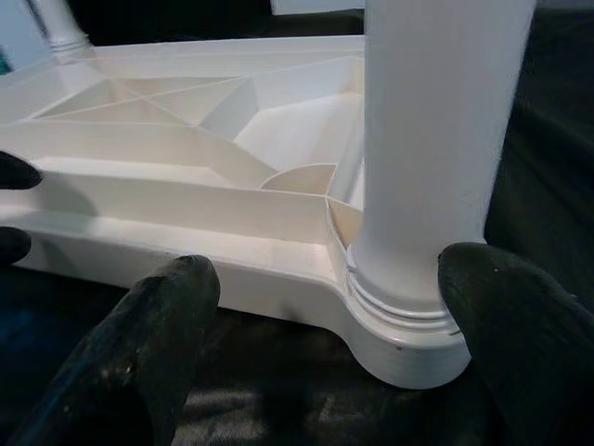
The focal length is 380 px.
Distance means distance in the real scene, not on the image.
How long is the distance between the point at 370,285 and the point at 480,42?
0.077 meters

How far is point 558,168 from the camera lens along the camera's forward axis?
24.5cm

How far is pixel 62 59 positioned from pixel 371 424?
1.620 ft

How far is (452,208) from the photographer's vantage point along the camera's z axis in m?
0.098

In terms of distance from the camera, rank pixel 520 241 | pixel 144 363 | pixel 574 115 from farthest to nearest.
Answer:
pixel 574 115 → pixel 520 241 → pixel 144 363

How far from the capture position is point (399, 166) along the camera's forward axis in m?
0.095

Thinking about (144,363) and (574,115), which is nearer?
(144,363)

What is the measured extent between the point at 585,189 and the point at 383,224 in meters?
0.188

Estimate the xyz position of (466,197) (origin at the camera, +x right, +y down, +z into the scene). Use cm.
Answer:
(4.4, -0.5, 9.7)

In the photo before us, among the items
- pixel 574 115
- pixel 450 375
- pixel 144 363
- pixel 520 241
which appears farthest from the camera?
pixel 574 115

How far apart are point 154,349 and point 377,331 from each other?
0.271 ft

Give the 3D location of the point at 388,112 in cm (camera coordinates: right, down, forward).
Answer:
(2.2, -2.5, 9.0)

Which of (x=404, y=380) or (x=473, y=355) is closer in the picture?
(x=473, y=355)

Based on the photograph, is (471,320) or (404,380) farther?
(404,380)

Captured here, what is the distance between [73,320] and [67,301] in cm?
1.5

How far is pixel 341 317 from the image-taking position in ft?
0.510

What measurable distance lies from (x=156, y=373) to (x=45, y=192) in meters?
0.188

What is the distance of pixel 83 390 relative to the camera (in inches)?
2.18

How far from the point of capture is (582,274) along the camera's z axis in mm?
166

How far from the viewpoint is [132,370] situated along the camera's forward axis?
6.0cm

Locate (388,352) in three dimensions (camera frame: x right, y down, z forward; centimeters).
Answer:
(3.2, 4.6, 12.9)

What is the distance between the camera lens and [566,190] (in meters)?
0.224

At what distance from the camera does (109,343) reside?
61 millimetres
